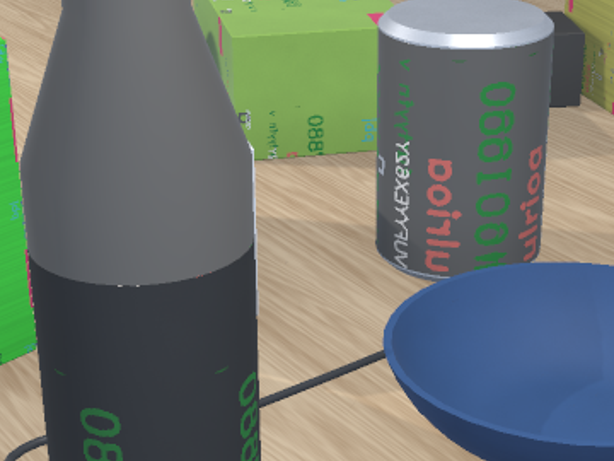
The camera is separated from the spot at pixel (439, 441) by 20.3 in.
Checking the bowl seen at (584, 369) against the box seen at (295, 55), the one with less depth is the bowl.
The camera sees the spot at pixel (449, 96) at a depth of 23.6 in.
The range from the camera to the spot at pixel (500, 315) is 22.0 in.
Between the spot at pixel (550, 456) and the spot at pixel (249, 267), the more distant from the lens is the spot at pixel (550, 456).
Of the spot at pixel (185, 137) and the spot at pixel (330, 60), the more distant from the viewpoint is the spot at pixel (330, 60).
